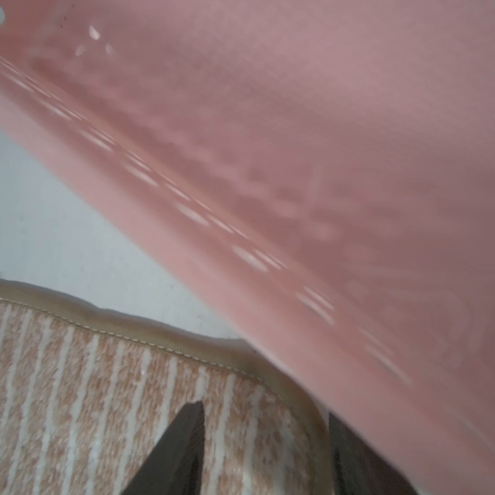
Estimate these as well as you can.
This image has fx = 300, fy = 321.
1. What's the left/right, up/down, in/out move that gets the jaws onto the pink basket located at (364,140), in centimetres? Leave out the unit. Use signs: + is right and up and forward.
[5.0, 6.5, 6.5]
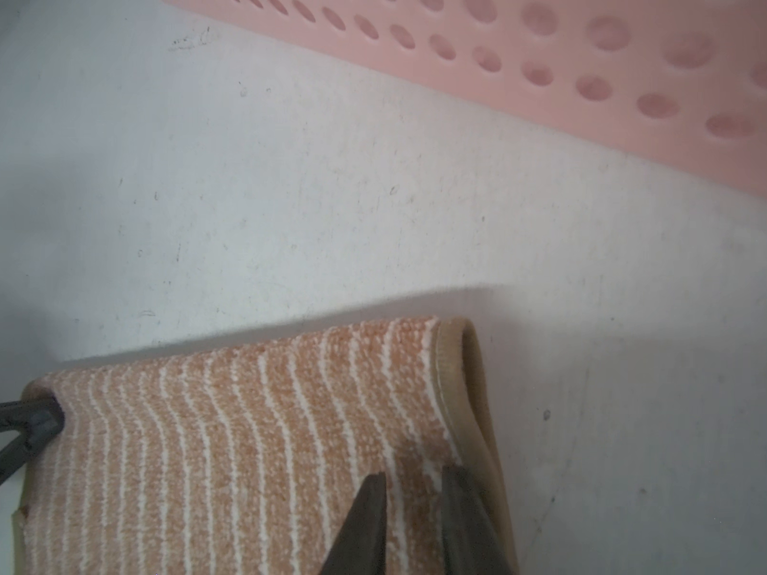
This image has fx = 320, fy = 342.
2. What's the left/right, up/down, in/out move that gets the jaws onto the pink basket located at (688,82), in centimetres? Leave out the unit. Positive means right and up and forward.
[5.8, 9.4, 1.5]
